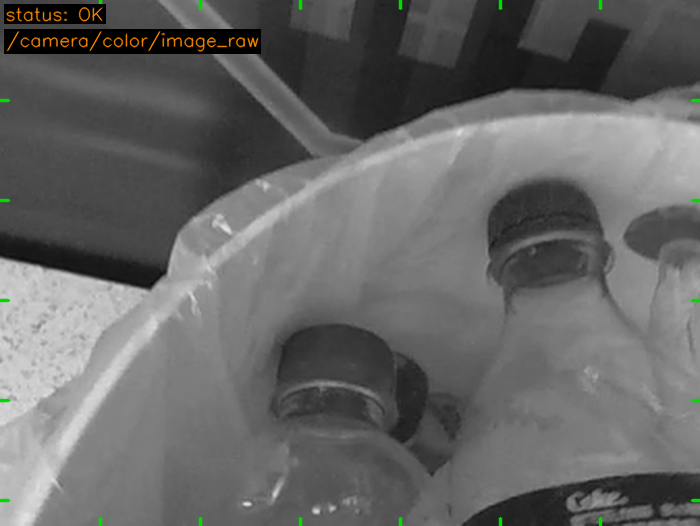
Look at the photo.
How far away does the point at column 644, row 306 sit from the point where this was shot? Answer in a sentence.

It's roughly 23.6 centimeters from the lens.

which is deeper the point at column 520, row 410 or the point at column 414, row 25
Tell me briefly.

Probably the point at column 414, row 25.

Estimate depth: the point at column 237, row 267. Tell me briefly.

16.0 centimeters, roughly.

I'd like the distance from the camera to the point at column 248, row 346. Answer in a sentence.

It's 17.8 centimeters away.

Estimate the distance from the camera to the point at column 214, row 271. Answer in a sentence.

That's 15.6 centimeters.

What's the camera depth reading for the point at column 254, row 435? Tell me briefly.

Approximately 19.4 centimeters.

